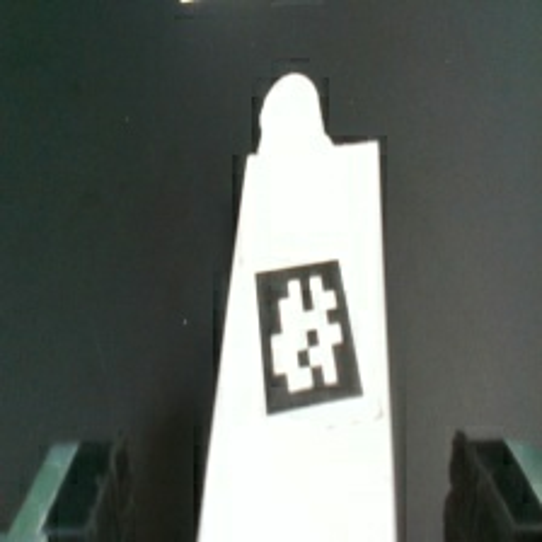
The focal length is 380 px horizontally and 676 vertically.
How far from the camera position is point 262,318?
8.3 centimetres

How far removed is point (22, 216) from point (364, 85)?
0.442 feet

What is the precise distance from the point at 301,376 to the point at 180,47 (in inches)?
4.84

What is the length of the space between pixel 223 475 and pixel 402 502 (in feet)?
0.19

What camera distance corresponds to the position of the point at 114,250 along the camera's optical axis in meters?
0.13

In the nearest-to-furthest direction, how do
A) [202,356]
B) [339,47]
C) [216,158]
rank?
[202,356] → [216,158] → [339,47]

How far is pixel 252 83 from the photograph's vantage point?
16.3 cm

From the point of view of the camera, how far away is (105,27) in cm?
17.2

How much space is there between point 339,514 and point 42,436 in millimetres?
84

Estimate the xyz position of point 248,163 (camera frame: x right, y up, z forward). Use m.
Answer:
(-0.007, 0.015, 0.099)

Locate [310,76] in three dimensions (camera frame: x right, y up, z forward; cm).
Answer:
(1.6, 4.7, 16.7)

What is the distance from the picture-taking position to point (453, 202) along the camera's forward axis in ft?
0.48

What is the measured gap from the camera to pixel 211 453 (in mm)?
73

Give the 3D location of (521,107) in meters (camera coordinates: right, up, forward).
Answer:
(0.107, 0.039, 0.167)

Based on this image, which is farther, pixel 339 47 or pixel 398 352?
pixel 339 47

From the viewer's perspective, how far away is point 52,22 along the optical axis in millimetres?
171

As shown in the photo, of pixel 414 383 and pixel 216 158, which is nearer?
pixel 414 383

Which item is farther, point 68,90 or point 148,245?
point 68,90

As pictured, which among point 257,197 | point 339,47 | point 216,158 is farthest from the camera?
point 339,47

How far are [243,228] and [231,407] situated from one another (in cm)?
2.6

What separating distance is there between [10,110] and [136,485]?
0.348ft

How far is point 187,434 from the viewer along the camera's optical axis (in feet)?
0.35

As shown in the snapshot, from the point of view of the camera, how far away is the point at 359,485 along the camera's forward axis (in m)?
0.07
